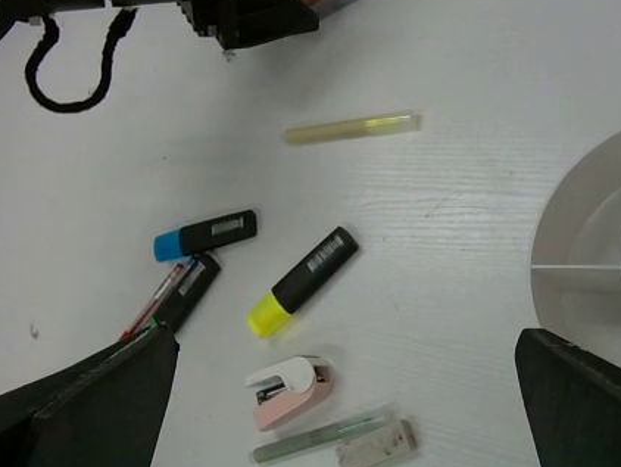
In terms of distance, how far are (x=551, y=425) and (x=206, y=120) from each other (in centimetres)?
47.9

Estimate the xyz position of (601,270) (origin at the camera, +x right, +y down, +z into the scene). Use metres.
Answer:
(0.129, 0.016, 0.249)

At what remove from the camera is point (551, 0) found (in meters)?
0.391

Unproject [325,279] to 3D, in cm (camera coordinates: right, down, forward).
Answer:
(1.2, 3.4, 43.2)

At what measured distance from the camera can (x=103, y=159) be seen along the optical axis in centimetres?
62.5

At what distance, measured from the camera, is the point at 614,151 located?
266 mm

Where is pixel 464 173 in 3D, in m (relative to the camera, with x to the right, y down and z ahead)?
(0.106, -0.041, 0.397)

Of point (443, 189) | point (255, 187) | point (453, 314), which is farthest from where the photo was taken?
point (255, 187)

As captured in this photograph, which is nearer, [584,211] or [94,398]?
[94,398]

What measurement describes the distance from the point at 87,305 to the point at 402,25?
397 mm

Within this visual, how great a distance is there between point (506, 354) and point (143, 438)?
0.276 metres

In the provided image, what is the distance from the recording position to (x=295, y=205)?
0.471 meters

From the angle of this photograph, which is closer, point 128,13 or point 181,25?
point 128,13

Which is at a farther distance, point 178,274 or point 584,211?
point 178,274

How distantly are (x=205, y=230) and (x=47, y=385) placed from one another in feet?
1.316

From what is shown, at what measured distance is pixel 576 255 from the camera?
0.978 feet

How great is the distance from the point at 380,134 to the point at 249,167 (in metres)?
0.126

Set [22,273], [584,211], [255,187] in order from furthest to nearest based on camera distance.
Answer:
[22,273]
[255,187]
[584,211]

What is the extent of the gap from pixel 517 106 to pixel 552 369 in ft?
0.999

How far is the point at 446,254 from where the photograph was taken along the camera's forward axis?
0.390 m

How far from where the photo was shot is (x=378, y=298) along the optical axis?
1.347 feet

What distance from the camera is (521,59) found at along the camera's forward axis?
15.49 inches

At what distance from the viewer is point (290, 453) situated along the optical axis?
1.369 ft
